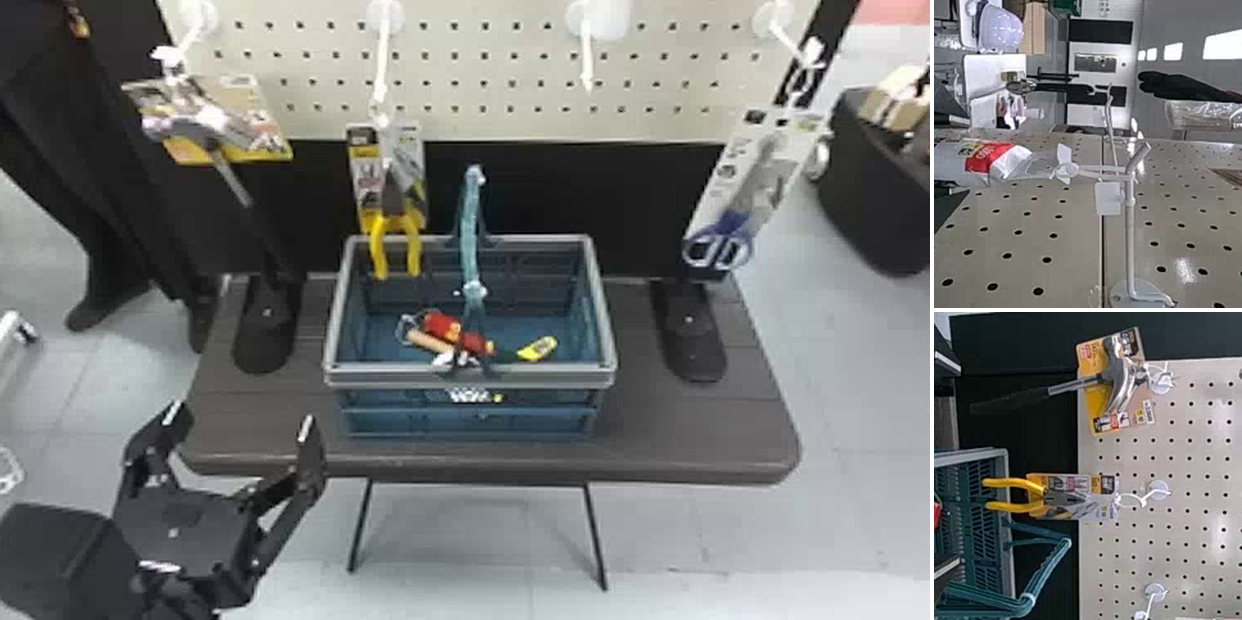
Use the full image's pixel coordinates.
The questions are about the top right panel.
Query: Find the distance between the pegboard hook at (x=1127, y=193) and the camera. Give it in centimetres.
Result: 14.1 cm
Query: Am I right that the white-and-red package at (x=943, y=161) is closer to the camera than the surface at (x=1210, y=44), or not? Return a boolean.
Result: true
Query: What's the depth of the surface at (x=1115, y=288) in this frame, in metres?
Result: 0.178 m
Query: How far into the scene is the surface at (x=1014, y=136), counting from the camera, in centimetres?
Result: 49.6 cm
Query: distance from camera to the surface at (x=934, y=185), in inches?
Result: 5.2 in
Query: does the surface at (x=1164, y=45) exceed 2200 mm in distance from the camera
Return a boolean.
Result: true
